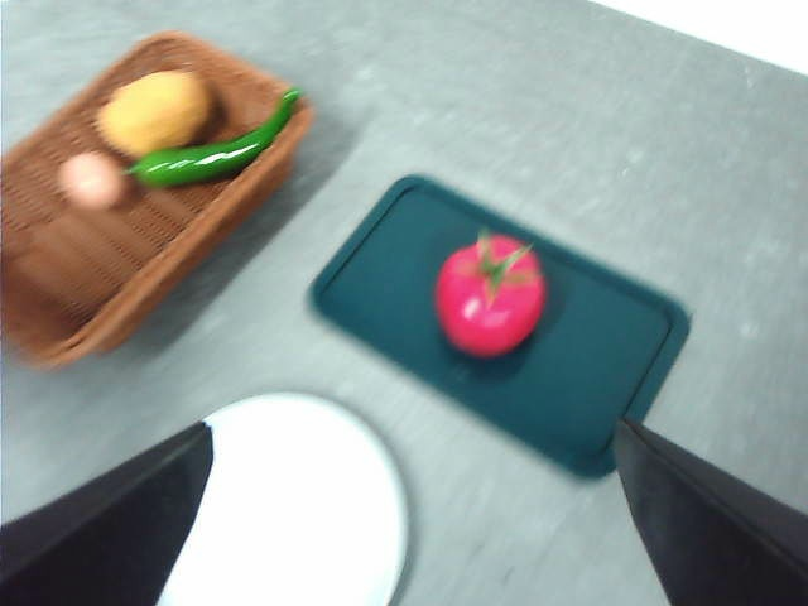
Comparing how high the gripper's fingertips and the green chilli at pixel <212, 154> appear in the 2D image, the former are lower.
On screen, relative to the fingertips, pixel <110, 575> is lower.
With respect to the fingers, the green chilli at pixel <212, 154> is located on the left.
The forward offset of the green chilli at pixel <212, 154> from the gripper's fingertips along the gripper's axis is 39.2 cm.
